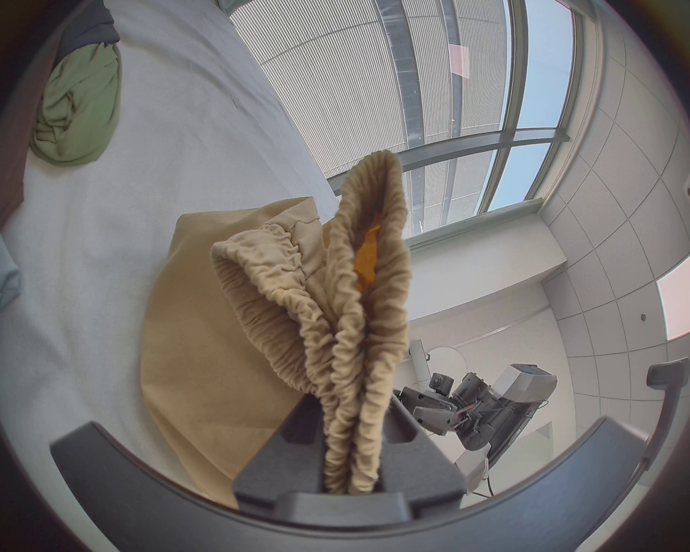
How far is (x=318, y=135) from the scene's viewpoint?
3.353 ft

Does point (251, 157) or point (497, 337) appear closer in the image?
point (251, 157)

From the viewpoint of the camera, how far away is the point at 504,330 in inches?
82.76

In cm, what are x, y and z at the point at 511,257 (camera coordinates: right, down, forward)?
(198.4, -22.9, 174.4)

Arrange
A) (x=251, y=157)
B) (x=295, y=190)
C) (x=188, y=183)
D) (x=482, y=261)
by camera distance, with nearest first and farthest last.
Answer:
(x=188, y=183), (x=251, y=157), (x=295, y=190), (x=482, y=261)

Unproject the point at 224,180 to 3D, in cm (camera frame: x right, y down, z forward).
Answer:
(-18.4, -14.6, 23.5)

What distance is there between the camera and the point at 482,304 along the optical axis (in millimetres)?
2200

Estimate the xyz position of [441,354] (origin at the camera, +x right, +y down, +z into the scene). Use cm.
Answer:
(132.5, 107.2, 225.6)

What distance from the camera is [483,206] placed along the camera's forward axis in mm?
1875

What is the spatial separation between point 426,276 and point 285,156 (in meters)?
1.888

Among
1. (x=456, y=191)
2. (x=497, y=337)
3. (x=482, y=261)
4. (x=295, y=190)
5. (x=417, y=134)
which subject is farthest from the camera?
(x=497, y=337)

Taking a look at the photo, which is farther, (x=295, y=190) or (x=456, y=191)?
(x=456, y=191)

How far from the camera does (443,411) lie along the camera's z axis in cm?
19.3

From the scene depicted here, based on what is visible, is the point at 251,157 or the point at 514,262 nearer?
the point at 251,157

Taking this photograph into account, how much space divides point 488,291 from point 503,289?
226 mm

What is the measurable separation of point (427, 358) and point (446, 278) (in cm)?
115.9

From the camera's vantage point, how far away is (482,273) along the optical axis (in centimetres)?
181.2

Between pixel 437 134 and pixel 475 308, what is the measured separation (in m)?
2.235

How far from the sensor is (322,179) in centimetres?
105.1

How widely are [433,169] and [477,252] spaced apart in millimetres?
1148

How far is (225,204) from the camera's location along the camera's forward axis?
229mm

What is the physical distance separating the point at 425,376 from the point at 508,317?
150.8cm

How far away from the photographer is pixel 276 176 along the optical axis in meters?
0.421
